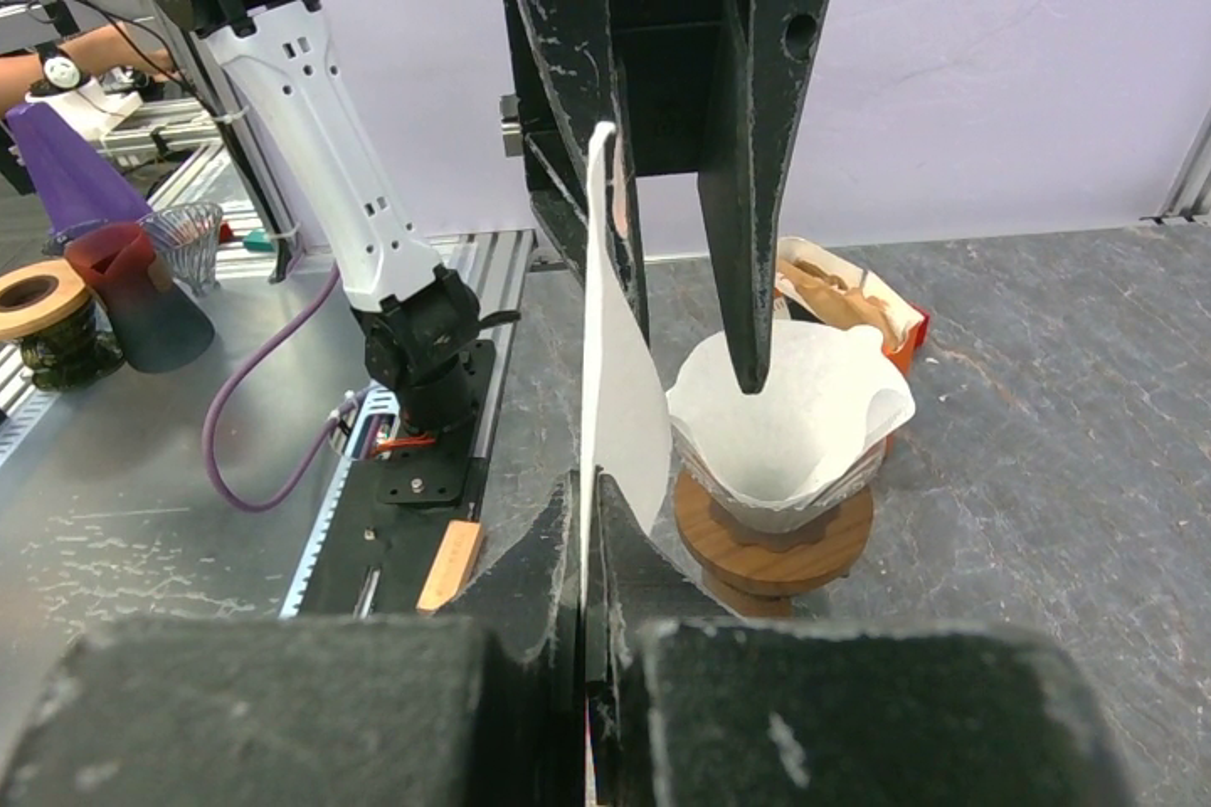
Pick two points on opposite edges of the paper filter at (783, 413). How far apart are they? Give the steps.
True size ≈ 10.2 cm
Opposite edges: (691, 471), (881, 353)
Size in the image = √((881 - 691)² + (471 - 353)²) = 224 px
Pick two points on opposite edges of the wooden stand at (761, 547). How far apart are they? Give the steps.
True size ≈ 8.2 cm
Opposite edges: (684, 540), (858, 557)
Size in the image = √((858 - 684)² + (557 - 540)²) = 175 px
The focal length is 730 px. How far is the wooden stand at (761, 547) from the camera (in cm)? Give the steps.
Distance = focal length · true size / size in the image = 730 · 8.2 / 175 = 34.2 cm
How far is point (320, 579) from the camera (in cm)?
53.7
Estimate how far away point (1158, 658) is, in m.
0.430
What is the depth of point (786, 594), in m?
0.347
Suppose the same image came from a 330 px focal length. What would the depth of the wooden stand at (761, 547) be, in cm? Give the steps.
Distance = focal length · true size / size in the image = 330 · 8.2 / 175 = 15.5 cm
